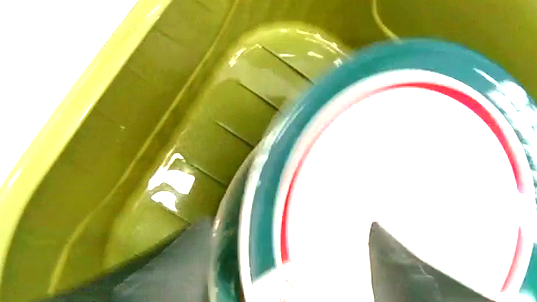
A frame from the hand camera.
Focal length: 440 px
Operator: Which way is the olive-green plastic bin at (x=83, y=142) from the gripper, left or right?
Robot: left
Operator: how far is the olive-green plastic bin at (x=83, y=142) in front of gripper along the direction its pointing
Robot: roughly 0.6 inches
